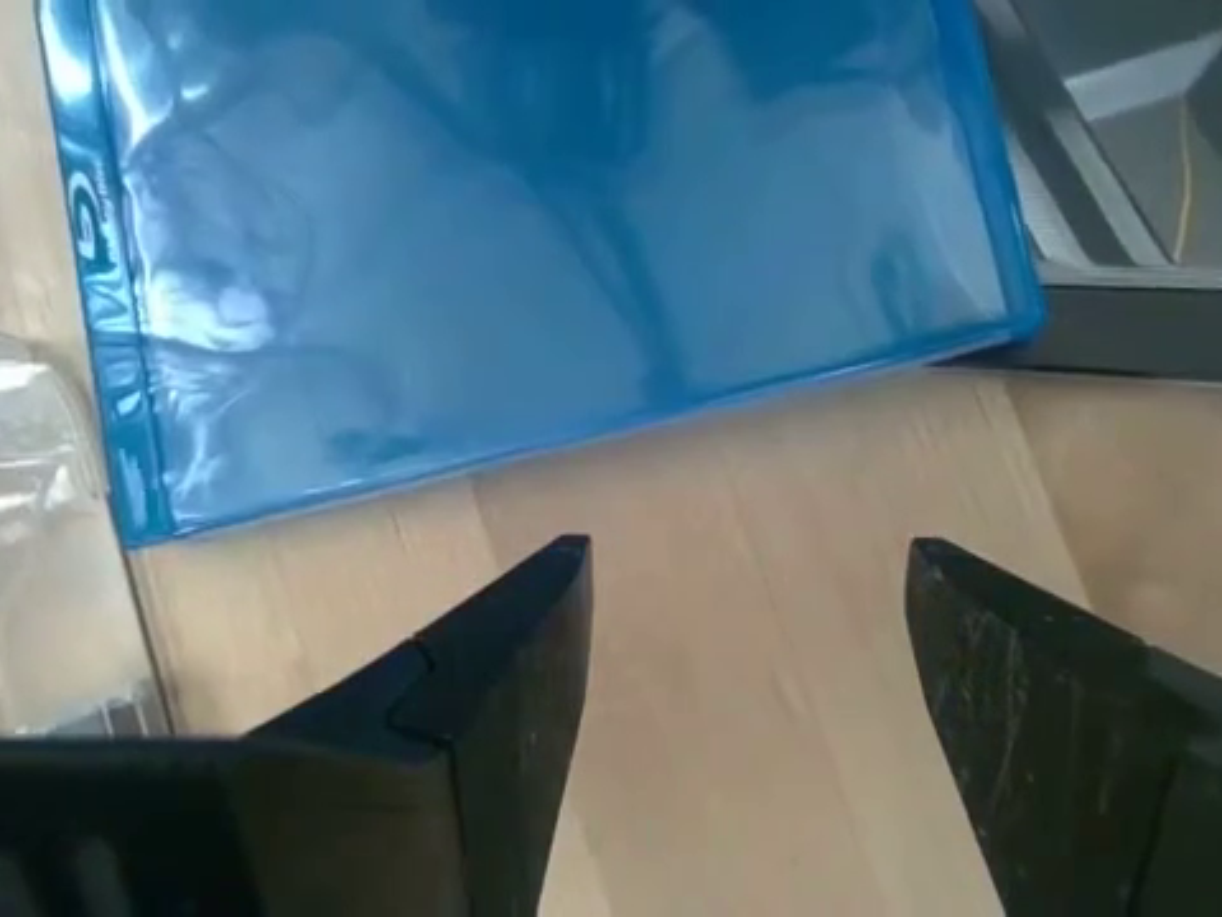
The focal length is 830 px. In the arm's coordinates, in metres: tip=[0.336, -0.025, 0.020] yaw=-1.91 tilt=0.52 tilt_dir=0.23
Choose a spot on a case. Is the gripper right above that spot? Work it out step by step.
Case: at (543, 233)
Where the gripper would land: (784, 582)
Error right in the image: about -0.041 m
Error up in the image: about 0.061 m
Image right, in the arm's axes = (cos(yaw), sin(yaw)) = (cos(-1.91), sin(-1.91)) = (-0.333, -0.943)
Image up, in the arm's axes = (-sin(yaw), cos(yaw)) = (0.943, -0.333)
Move = error right * image right + error up * image up = -0.041 * (-0.333, -0.943) + 0.061 * (0.943, -0.333) = (0.071, 0.018) m
Target = tip + move = (0.336, -0.025) + (0.071, 0.018) = (0.407, -0.007) m
Distance to move = sqrt(0.071^2 + 0.018^2) = 0.073 m
Lined up (within 0.02 m)? 0.073 >= 0.02, so no
